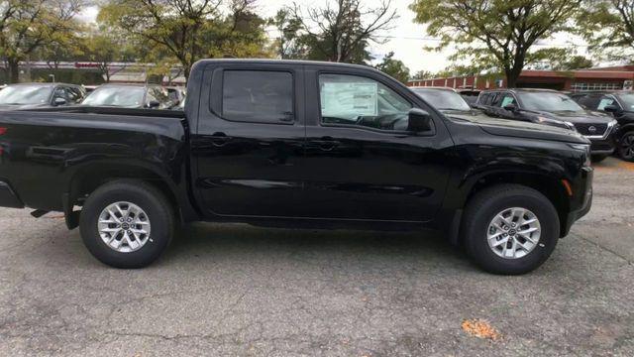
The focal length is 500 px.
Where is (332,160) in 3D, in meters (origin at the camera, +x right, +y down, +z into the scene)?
(0.13, -0.16, 4.26)

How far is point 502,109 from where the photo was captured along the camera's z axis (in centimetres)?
1168

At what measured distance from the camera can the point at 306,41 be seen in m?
29.9

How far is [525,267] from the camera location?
4.40 meters

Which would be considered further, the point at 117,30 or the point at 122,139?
the point at 117,30

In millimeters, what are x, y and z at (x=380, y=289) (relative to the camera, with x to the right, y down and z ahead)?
(525, 907, 4105)

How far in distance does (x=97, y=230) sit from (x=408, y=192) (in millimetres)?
2734

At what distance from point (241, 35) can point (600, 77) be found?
40.1 m

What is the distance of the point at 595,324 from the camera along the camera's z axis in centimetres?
357

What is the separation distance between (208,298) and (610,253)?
4.03 meters

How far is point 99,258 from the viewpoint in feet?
14.5

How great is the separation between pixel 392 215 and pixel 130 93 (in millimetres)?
8966

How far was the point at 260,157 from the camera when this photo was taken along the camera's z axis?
14.0 feet

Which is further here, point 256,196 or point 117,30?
point 117,30

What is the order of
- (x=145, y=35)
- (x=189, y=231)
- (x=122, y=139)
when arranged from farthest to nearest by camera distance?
(x=145, y=35) > (x=189, y=231) > (x=122, y=139)

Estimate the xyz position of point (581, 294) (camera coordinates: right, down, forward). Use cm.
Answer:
(217, 94, 409)

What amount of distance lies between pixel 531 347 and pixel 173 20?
719 inches

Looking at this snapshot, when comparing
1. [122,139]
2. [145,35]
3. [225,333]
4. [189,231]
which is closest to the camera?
[225,333]

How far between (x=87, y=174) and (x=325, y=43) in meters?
25.7

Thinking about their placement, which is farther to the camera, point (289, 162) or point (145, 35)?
point (145, 35)

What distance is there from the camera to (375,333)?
11.1ft

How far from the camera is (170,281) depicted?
418cm

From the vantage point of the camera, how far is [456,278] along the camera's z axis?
171 inches
